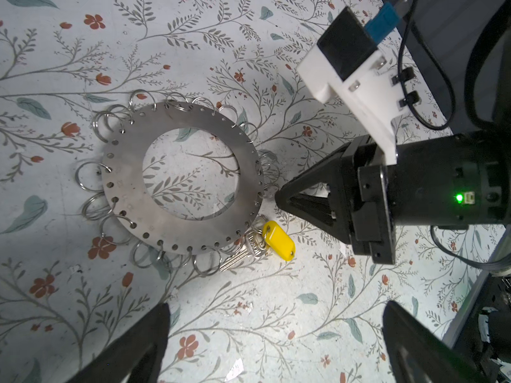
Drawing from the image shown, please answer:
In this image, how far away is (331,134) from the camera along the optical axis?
0.300 m

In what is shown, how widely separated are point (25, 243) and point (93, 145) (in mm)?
78

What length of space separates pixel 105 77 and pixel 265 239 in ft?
0.667

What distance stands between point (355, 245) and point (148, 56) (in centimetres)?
25.9

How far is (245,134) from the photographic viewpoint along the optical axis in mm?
242

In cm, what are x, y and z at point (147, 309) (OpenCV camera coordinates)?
(-8.0, 8.4, 17.2)

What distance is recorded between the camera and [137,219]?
18.6 centimetres

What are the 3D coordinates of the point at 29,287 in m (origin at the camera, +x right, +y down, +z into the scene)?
(-0.145, 0.058, 0.155)

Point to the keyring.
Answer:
[124,166]

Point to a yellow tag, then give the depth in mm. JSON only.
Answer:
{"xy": [279, 240], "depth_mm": 209}

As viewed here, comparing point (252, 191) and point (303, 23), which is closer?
point (252, 191)

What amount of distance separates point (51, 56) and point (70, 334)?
207 millimetres

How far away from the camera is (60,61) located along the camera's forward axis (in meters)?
0.201

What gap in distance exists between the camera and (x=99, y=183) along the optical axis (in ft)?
0.605

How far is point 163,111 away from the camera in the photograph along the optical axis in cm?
22.0

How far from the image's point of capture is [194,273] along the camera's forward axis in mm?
189

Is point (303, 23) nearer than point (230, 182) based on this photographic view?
No

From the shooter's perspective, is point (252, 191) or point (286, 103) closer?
point (252, 191)

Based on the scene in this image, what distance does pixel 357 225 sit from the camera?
0.468ft
